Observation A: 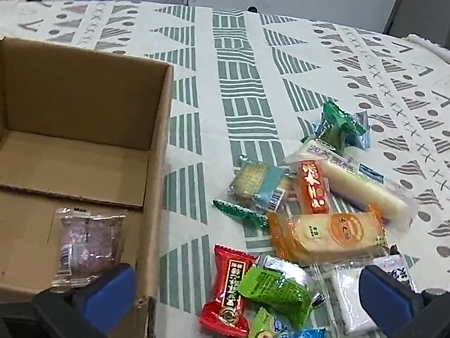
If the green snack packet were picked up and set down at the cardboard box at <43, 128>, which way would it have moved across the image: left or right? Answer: left
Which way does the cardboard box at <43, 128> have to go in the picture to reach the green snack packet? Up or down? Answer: down
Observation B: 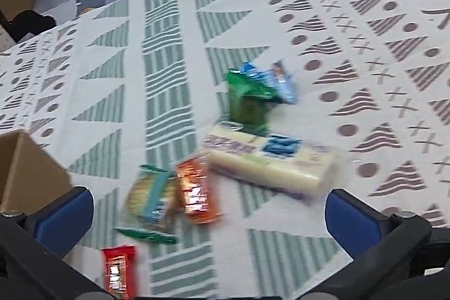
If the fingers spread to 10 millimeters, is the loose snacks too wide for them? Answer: Yes.
